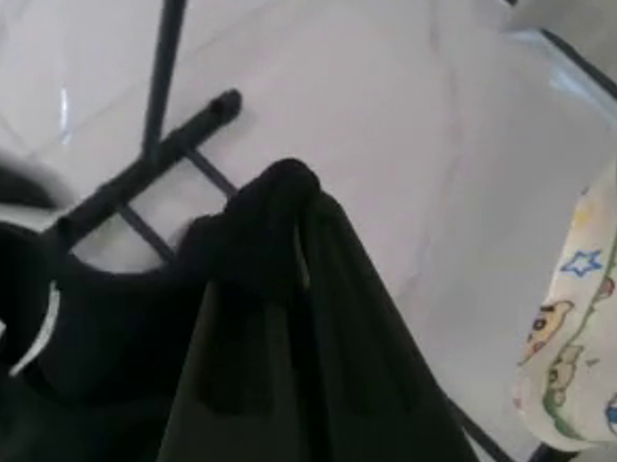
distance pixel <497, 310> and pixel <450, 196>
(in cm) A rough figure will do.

20 centimetres.

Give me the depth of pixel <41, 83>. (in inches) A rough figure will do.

41 inches.

